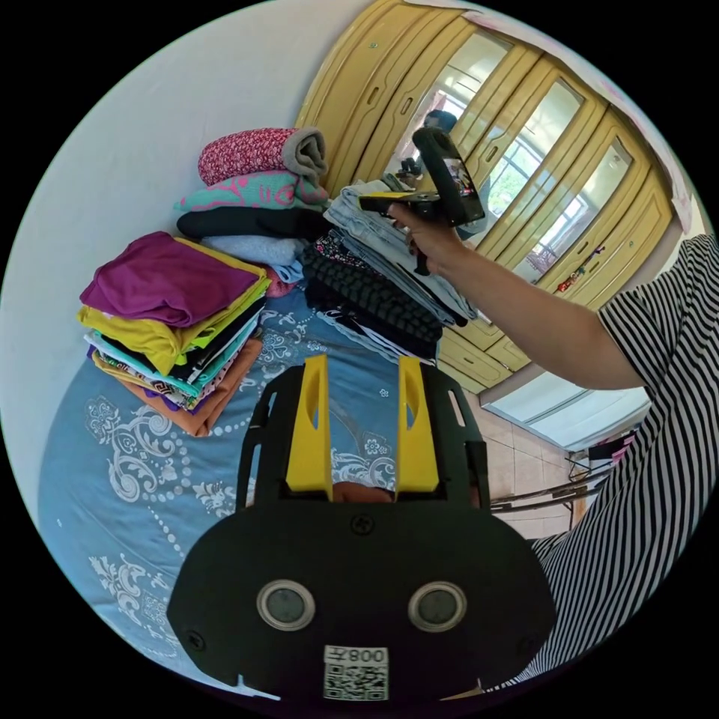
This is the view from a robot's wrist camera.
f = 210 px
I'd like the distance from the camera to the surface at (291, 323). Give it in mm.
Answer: 689
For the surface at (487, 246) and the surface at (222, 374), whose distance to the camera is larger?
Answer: surface at (487, 246)
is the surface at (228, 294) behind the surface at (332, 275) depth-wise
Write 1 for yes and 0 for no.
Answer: 0
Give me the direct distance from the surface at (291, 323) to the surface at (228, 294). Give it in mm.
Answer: 289
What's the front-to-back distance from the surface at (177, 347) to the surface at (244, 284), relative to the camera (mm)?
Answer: 201
